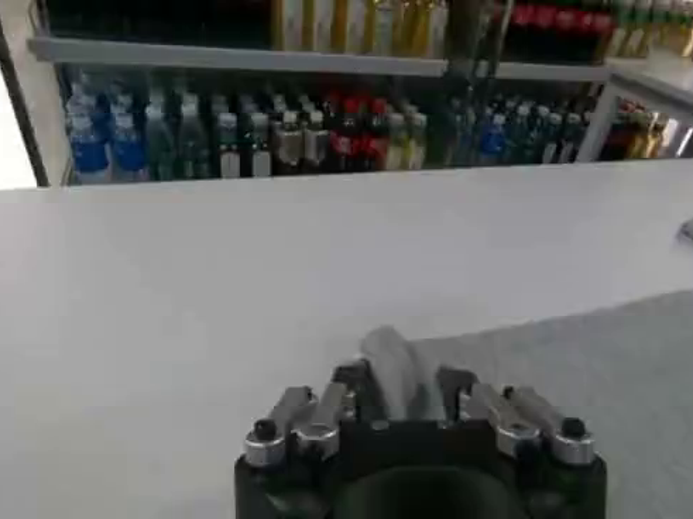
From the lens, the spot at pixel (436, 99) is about 49.5 in away.
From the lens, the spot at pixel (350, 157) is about 48.1 in away.
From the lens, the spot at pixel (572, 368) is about 9.3 in away.
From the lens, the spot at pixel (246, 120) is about 43.8 in away.
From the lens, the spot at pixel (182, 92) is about 43.5 in away.
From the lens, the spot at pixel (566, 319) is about 10.9 in away.
